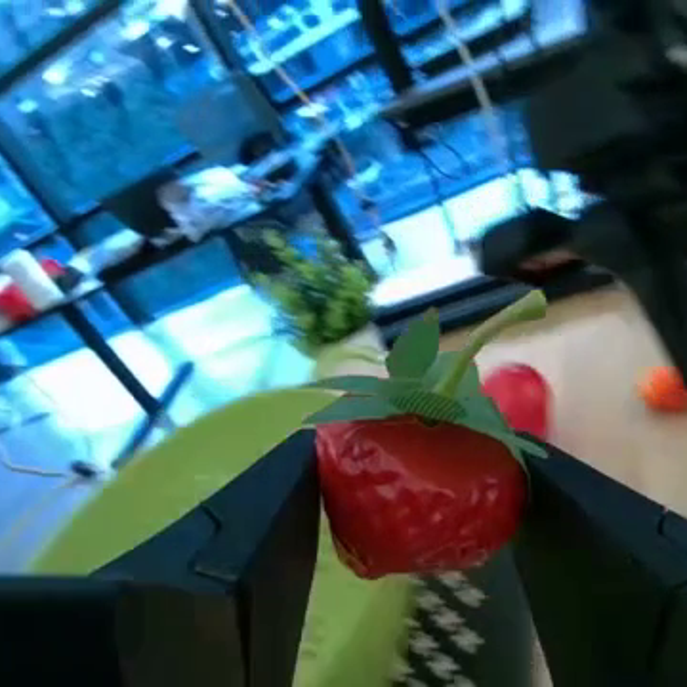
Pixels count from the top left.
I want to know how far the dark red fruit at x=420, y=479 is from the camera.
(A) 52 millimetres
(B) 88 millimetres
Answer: B
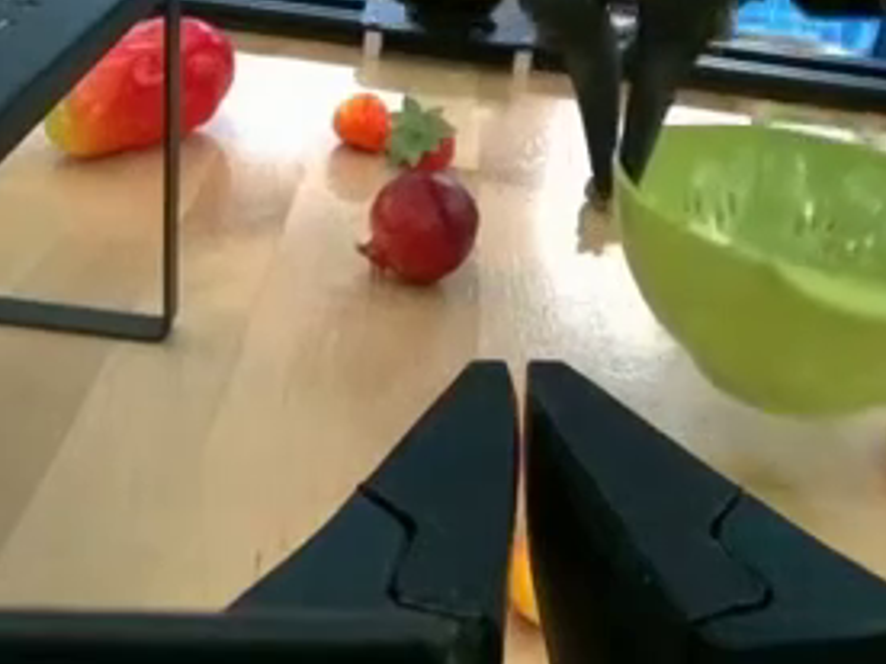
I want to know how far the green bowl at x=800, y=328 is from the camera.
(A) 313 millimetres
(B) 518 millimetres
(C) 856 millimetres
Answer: A
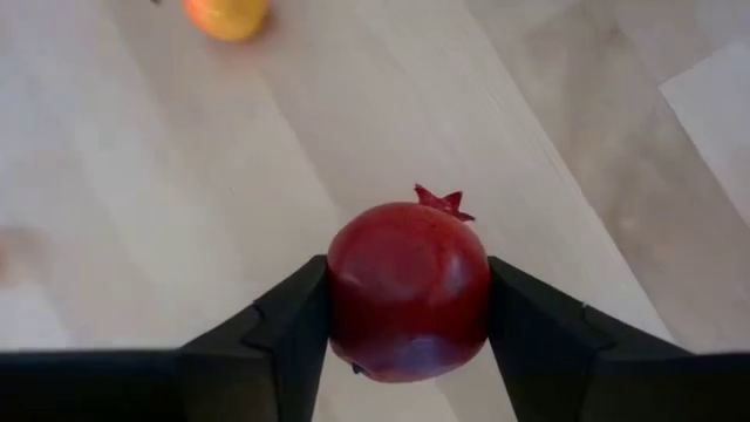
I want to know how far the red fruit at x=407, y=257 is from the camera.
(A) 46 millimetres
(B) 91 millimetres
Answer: B
